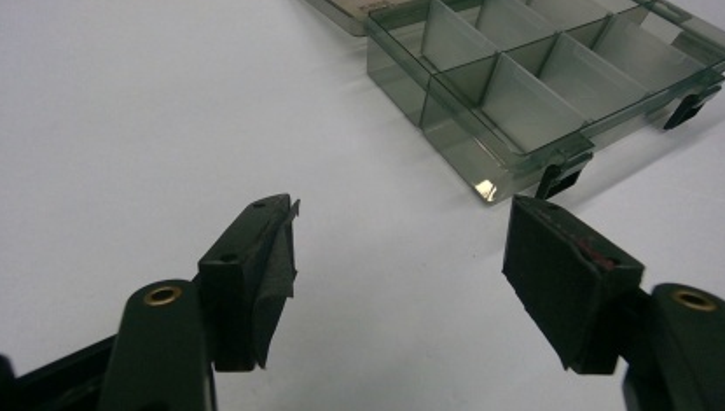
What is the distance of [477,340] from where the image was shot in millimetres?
156

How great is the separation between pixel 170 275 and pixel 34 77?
170 mm

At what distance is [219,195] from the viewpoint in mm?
188

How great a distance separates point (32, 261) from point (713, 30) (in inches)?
15.59

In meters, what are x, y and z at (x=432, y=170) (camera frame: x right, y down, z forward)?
(0.039, -0.019, 0.210)

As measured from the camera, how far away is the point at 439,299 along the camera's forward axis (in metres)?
0.166

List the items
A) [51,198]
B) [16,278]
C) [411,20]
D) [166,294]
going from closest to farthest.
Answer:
[166,294] < [16,278] < [51,198] < [411,20]

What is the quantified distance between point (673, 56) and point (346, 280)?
0.230 m

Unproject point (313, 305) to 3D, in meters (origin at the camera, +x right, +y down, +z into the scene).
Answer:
(-0.021, 0.042, 0.160)

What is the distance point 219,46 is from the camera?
0.855 feet

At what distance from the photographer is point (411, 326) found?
0.517 ft

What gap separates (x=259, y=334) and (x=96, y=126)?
0.638 ft

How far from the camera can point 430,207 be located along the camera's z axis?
0.195 m

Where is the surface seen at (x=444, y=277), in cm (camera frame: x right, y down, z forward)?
(3.7, 3.3, 17.2)

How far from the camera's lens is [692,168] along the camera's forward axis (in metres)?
0.225

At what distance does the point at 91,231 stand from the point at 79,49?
0.150 meters

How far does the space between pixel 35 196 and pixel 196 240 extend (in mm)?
82

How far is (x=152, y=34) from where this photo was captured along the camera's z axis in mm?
263

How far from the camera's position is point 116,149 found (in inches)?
7.87

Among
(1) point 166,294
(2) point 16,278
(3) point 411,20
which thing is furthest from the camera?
(3) point 411,20

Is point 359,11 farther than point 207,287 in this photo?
Yes

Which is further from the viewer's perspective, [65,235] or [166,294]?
[65,235]

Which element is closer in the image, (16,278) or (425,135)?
(16,278)
